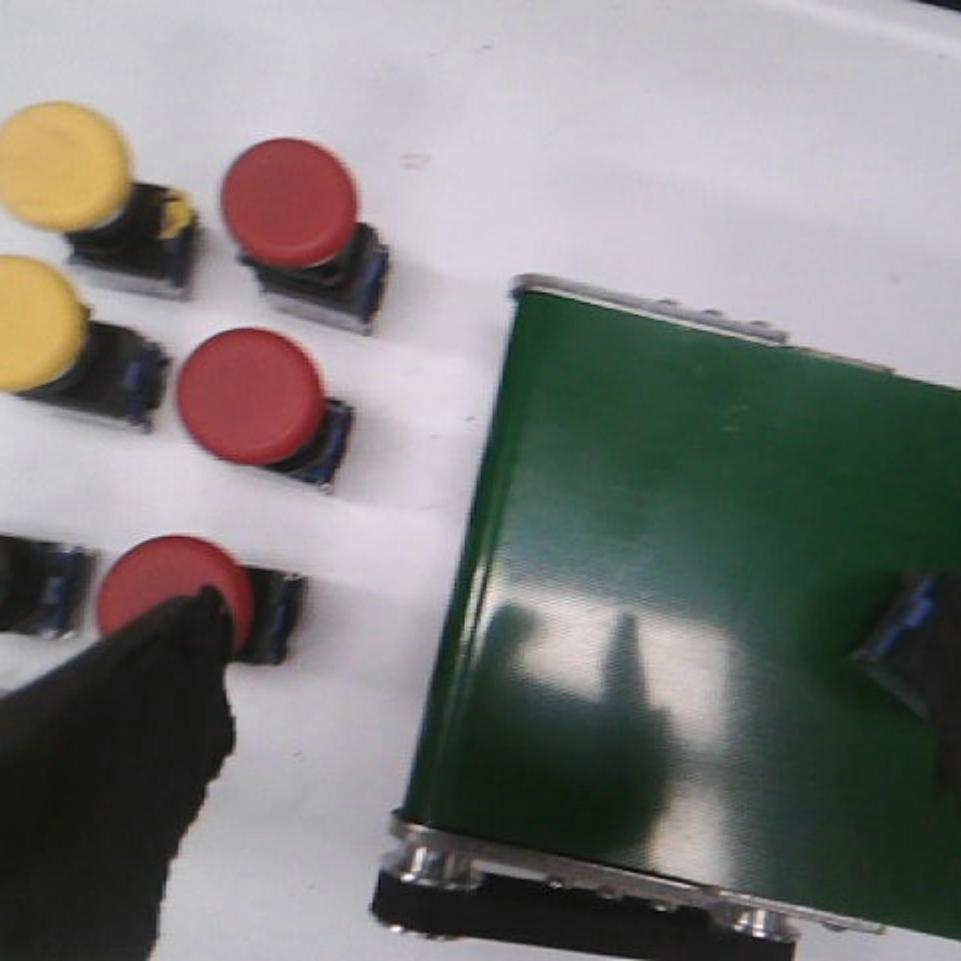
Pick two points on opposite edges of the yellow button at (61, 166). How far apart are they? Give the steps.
True size ~ 3.5 cm
Endpoints: (61, 103), (61, 231)
Apparent size = 231 - 103 = 128 px
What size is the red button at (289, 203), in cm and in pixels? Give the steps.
True size ~ 3.6 cm
Endpoints: (223, 203), (357, 203)
Apparent size = 357 - 223 = 134 px
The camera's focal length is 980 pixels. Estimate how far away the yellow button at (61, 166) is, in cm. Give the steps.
Depth = focal length * true size / apparent size = 980 * 3.5 / 128 = 26.8 cm
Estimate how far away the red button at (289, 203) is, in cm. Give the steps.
Depth = focal length * true size / apparent size = 980 * 3.6 / 134 = 26.3 cm
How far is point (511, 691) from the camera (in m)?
0.259
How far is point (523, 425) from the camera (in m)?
0.273
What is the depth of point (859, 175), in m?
0.373
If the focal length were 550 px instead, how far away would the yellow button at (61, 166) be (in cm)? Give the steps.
Depth = focal length * true size / apparent size = 550 * 3.5 / 128 = 15.0 cm
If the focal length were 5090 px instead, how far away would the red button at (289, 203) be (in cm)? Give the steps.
Depth = focal length * true size / apparent size = 5090 * 3.6 / 134 = 136.7 cm
